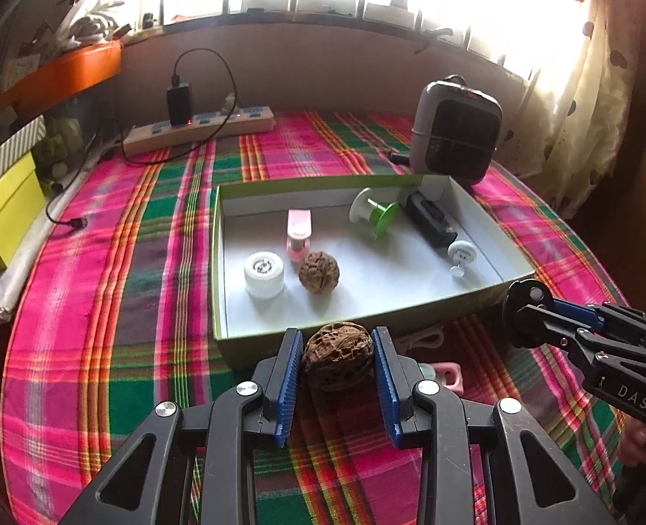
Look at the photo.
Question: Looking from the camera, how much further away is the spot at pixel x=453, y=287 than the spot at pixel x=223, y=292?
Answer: 30 millimetres

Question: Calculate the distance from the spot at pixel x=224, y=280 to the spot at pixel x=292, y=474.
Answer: 137 millimetres

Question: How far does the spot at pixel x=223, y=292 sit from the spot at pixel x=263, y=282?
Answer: 31 millimetres

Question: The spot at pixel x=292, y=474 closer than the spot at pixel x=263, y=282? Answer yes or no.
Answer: yes

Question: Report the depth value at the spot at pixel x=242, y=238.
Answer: 223 millimetres

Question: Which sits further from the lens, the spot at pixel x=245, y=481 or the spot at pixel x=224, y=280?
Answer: the spot at pixel x=224, y=280

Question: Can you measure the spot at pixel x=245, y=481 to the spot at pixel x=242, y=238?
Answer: 197 millimetres

